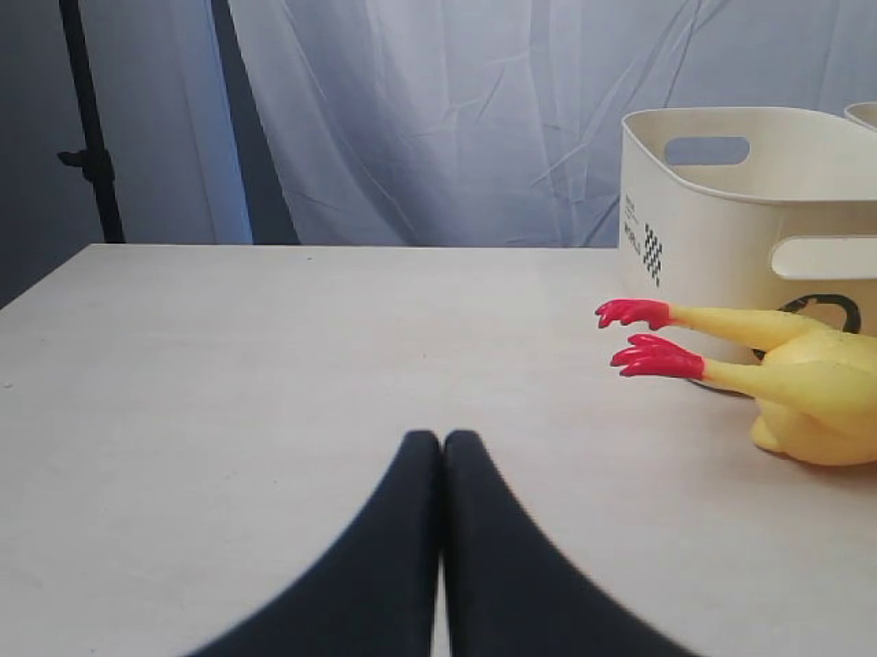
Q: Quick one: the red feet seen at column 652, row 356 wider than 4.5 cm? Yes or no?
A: No
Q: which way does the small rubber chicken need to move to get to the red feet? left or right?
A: left
